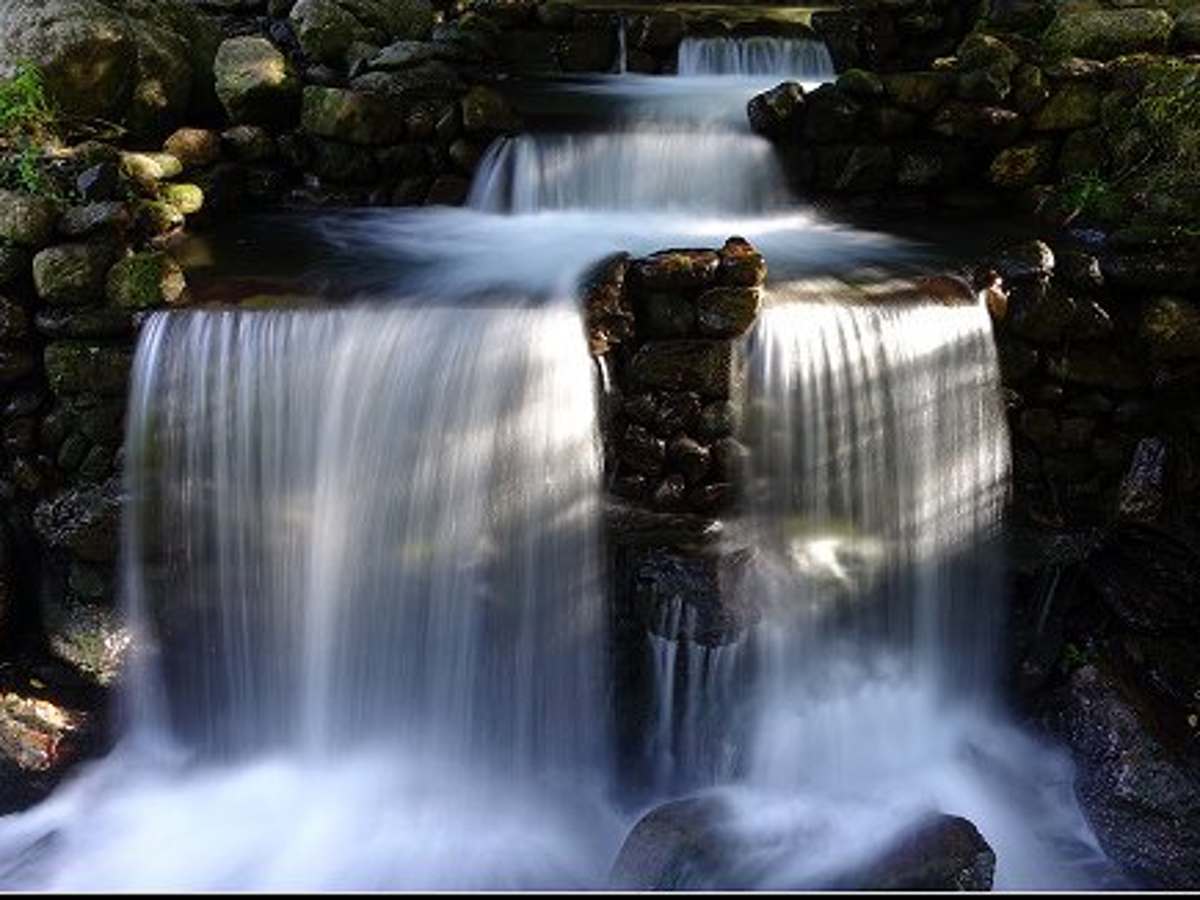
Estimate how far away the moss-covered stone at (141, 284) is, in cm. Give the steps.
Endpoints: (106, 281), (187, 281)
Real size ~ 36.4 cm
Size in pixels = 187 - 106 = 81 px
Focal length ~ 1120 px
Depth = focal length * real size / size in pixels = 1120 * 36.4 / 81 = 503.3 cm
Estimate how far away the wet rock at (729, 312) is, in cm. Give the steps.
Endpoints: (696, 309), (759, 309)
Real size ~ 27.0 cm
Size in pixels = 759 - 696 = 63 px
Depth = focal length * real size / size in pixels = 1120 * 27.0 / 63 = 480.0 cm
